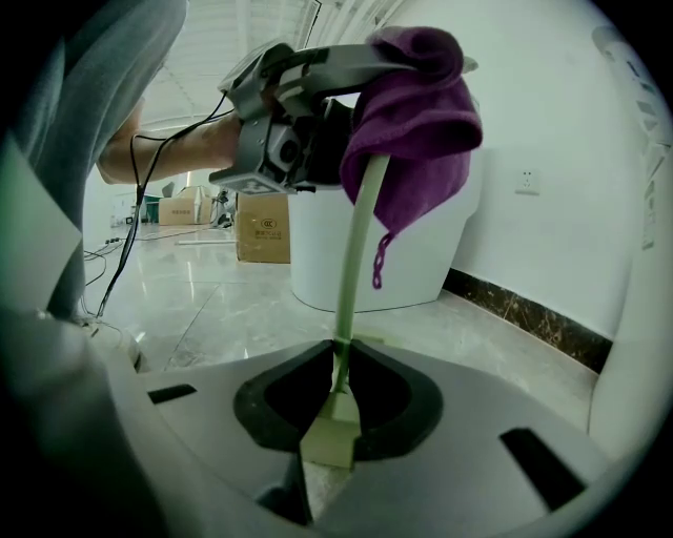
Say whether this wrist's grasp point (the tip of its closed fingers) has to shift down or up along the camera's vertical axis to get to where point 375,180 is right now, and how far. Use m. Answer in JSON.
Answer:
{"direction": "up", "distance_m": 0.109}

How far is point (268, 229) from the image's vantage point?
0.604 metres

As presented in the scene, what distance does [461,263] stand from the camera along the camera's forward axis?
537mm

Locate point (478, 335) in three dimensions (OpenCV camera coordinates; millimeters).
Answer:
(349, 175, 299)

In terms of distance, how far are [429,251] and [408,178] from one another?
0.359 m

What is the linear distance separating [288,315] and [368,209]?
29.7cm

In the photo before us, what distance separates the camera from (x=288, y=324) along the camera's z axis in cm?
29.6

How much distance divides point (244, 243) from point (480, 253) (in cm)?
92.7

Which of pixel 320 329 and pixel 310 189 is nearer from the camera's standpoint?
pixel 310 189

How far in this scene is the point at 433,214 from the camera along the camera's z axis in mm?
342

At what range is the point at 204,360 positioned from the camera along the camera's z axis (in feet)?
0.557

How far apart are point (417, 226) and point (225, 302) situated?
0.489 meters

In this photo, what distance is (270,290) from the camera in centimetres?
41.9

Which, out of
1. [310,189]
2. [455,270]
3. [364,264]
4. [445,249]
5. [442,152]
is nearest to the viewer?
[442,152]

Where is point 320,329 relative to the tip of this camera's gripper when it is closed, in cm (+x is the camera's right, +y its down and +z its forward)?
(-3.0, 7.1, 18.8)

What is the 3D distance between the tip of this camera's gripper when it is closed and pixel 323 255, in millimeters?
223

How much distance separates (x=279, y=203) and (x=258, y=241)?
0.180 metres

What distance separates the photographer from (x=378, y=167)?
9.5cm

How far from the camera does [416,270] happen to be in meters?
0.392

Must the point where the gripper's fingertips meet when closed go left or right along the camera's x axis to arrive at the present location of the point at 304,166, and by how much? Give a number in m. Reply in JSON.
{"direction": "left", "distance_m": 0.026}

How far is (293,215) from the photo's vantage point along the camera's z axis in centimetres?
32.1

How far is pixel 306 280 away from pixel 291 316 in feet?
0.284

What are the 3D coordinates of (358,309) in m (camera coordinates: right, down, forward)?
(0.047, 0.108, 0.379)

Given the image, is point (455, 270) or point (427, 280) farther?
point (455, 270)

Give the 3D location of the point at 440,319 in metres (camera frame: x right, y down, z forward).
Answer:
(0.271, 0.146, 0.371)

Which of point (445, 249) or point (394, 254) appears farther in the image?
point (445, 249)

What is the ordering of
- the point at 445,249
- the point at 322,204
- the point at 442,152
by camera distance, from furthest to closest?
1. the point at 445,249
2. the point at 322,204
3. the point at 442,152
